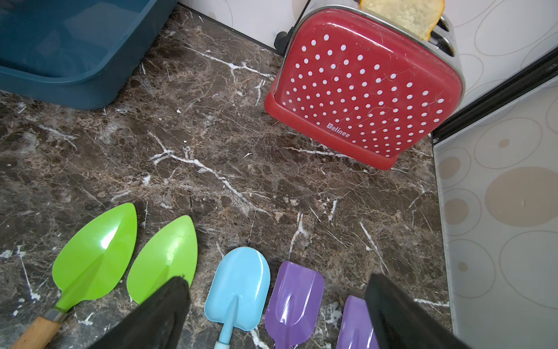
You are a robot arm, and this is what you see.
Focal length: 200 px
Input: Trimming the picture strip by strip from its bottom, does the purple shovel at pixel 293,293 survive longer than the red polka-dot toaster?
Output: No.
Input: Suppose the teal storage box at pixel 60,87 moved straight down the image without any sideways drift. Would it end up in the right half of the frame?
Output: No.
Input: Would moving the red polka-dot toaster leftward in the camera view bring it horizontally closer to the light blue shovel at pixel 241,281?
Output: Yes.
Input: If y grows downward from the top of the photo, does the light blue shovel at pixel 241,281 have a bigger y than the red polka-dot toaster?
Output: Yes.
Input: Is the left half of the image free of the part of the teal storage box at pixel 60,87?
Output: No.
